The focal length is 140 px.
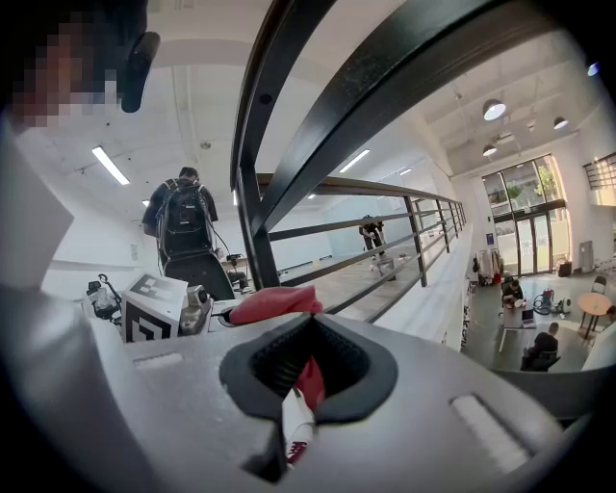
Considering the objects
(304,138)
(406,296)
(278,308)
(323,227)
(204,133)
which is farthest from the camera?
(204,133)

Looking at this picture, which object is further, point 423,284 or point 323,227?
point 423,284

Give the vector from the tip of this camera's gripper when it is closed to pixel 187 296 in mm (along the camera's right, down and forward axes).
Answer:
(-143, 10, 30)

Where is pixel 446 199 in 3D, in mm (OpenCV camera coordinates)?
(2382, -778, 2003)

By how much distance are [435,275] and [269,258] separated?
1616mm

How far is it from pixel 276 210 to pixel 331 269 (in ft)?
1.489

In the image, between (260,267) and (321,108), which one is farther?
(260,267)

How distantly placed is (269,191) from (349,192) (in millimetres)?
637

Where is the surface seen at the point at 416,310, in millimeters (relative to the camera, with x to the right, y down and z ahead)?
(702, 457, 814)

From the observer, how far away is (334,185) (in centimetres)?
64.3

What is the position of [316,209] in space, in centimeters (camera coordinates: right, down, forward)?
(11.9, -120.2, 507.5)

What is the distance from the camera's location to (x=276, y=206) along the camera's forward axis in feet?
0.548

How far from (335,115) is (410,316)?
109.2cm

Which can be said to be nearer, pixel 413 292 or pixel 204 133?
pixel 413 292

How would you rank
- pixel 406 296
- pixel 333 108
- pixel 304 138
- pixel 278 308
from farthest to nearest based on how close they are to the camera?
pixel 406 296 → pixel 278 308 → pixel 304 138 → pixel 333 108

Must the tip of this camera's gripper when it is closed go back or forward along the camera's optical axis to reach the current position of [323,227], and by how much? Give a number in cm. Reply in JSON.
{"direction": "forward", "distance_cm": 50.4}

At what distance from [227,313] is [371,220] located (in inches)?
30.88

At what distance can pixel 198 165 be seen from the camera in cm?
236.4

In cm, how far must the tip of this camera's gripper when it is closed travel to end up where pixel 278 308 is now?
6.8

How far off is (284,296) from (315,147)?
0.156m

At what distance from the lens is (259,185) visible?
48.3cm

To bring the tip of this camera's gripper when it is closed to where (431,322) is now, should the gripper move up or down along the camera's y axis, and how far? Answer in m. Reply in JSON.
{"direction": "down", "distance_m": 0.406}

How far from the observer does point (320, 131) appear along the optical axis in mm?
76

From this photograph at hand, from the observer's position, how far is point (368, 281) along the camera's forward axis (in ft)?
6.773

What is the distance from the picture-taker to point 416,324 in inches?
27.03

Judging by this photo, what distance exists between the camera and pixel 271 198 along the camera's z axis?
0.167 meters

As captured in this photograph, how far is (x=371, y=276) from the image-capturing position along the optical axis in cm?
221.4
